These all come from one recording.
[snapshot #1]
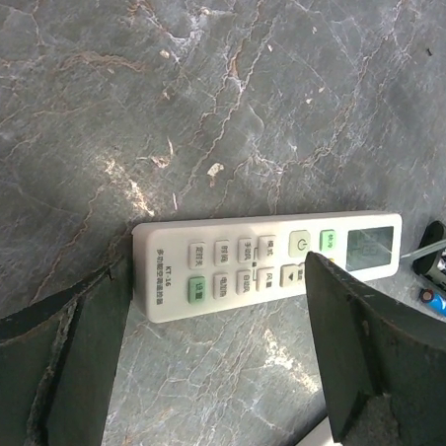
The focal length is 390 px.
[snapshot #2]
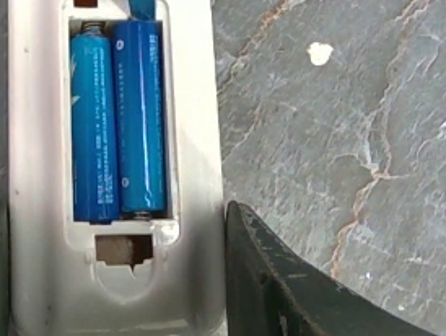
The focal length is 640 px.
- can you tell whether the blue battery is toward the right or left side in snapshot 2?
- left
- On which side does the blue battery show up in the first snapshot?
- right
